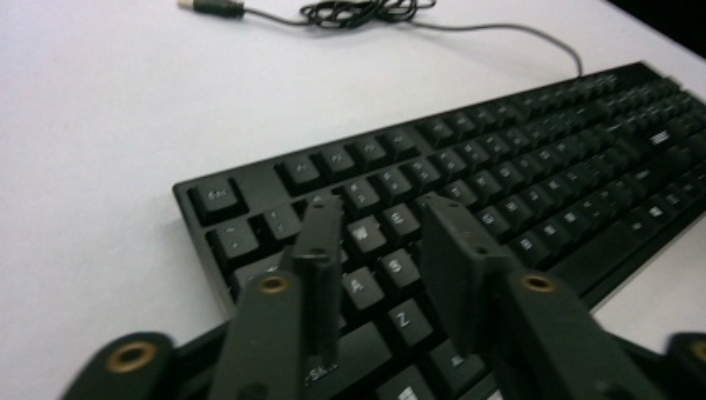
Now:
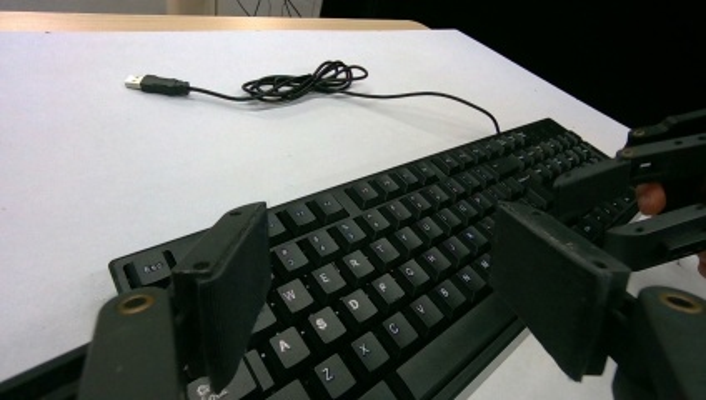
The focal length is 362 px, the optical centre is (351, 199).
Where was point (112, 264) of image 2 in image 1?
[176, 187]
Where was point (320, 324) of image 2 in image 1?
[394, 266]
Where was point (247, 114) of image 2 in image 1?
[304, 41]
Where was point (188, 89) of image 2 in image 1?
[243, 11]
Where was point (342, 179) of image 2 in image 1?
[408, 115]
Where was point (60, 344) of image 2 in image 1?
[128, 265]
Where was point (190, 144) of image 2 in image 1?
[247, 69]
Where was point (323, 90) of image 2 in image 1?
[386, 19]
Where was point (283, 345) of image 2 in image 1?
[356, 286]
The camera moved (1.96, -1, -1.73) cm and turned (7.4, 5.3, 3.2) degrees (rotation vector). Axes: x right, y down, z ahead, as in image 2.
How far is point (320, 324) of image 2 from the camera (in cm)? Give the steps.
Match in image 1: (394, 266)
Lens distortion: small
With the camera's turn undone = (394, 266) rotated by (-7.4, -5.3, -3.2) degrees = (366, 313)
Disparity in x = 366 - 320 = 46 px
Pixels from centre = 366 - 351 = 15 px
Depth = (focal length × move right - pixels from centre × move ahead) / disparity = (362 × 1.96 - 15 × (-1.73)) / 46 = (709.52 - (-25.95)) / 46 = 735.47 / 46 = 16.0 cm
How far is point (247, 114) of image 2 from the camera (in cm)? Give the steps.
Match in image 1: (304, 41)
Lens distortion: small
With the camera's turn undone = (304, 41) rotated by (-7.4, -5.3, -3.2) degrees = (265, 95)
Disparity in y = 95 - 114 = -19 px
Pixels from centre = 95 - 199 = -104 px
Depth = (focal length × move down - pixels from centre × move ahead) / disparity = (362 × (-1) - (-104) × (-1.73)) / (-19) = (-362 - 179.92) / (-19) = -541.92 / (-19) = 28.5 cm
